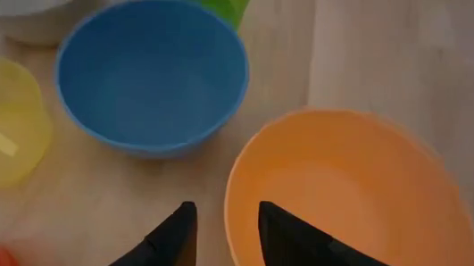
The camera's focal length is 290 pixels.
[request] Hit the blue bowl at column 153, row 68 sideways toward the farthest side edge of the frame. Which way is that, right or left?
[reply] right
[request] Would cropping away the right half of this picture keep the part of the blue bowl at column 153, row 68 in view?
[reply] yes
